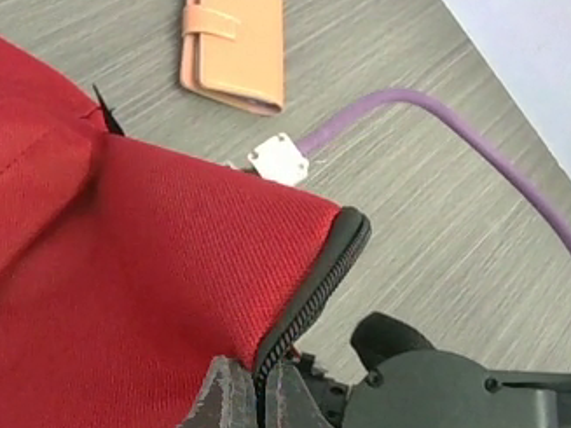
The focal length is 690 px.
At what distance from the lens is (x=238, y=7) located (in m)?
0.525

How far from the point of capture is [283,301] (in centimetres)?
15.1

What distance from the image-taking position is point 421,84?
2.050 ft

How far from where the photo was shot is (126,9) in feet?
1.654

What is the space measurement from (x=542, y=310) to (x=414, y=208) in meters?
0.152

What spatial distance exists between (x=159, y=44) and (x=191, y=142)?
0.077 m

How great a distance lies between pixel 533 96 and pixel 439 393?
57.9cm

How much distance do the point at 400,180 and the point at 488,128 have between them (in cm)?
12.9

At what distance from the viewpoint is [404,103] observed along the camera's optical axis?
607 mm

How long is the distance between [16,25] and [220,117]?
14.9 cm

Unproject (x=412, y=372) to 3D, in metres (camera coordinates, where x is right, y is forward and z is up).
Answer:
(0.038, 0.204, -0.048)

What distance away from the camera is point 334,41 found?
0.592 m

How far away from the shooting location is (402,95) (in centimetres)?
60.8

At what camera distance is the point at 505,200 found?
62.8cm

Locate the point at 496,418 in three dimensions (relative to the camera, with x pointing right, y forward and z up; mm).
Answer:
(62, 197, -60)

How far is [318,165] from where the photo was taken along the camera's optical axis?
54.0 cm

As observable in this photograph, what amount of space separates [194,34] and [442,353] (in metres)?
0.361

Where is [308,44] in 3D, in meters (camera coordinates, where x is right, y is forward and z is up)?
(0.018, 0.576, 0.136)
